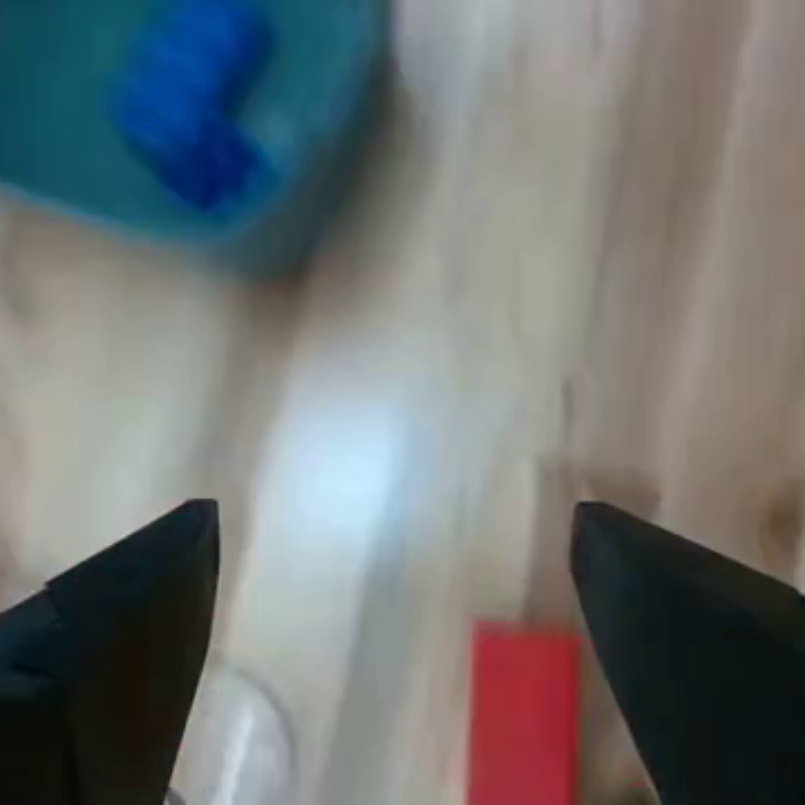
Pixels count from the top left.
Checking alignment with the red block near (524, 705): does the arm go left or right? Answer in JSON.
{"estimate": "right"}

gripper pushed 100 millimetres where it points... still short of the red block near (524, 705)? Answer in JSON.
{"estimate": false}

